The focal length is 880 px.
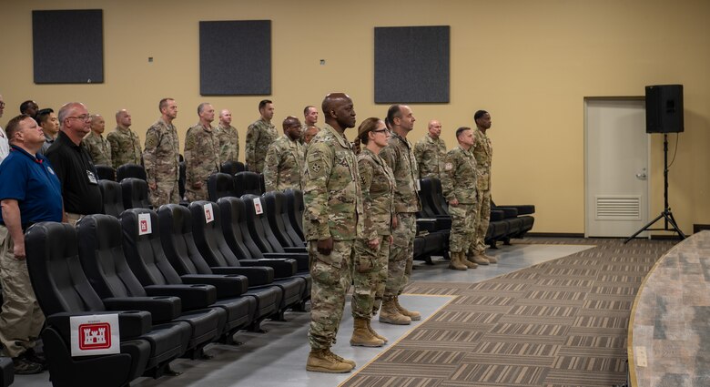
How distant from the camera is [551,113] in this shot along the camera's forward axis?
13703mm

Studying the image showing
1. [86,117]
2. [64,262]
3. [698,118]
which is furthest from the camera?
[698,118]

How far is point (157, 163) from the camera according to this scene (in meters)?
9.92

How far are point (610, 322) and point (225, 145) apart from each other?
7095mm

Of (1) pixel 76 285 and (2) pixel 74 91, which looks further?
(2) pixel 74 91

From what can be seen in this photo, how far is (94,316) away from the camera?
402cm

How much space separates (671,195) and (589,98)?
1924 mm

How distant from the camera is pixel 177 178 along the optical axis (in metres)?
10.1

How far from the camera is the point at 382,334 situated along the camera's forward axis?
6.29 meters

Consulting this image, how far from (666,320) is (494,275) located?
185 inches

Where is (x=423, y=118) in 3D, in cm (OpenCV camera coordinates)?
(109, -119, 1398)

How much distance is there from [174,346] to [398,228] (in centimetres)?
254

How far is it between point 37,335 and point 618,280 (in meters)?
5.85

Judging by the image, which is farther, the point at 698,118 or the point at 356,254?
the point at 698,118

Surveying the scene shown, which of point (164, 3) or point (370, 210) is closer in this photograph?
point (370, 210)

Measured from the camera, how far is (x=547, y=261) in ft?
34.9

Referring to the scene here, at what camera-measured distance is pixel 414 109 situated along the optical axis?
1398cm

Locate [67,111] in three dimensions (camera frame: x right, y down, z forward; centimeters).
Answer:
(-182, -52, 558)

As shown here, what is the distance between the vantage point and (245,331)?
20.9 ft

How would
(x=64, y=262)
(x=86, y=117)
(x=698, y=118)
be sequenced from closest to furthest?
1. (x=64, y=262)
2. (x=86, y=117)
3. (x=698, y=118)

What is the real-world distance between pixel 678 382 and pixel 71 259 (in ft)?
9.70

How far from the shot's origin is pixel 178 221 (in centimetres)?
577

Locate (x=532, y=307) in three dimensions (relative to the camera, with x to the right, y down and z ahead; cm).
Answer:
(151, 96, 744)
